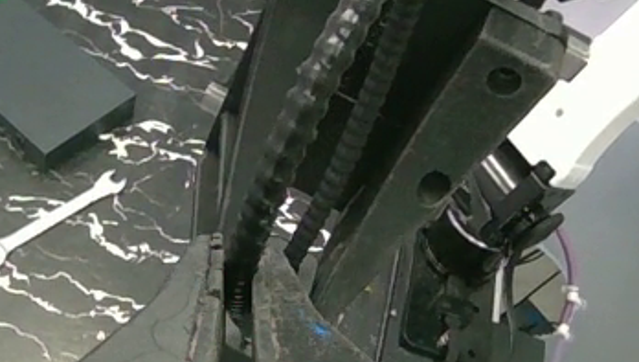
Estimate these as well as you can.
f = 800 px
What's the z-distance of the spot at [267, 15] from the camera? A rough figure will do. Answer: About 19cm
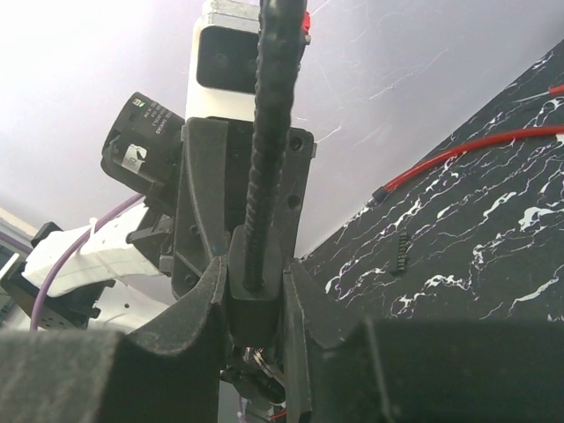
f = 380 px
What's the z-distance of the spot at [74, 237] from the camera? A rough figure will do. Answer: About 41cm
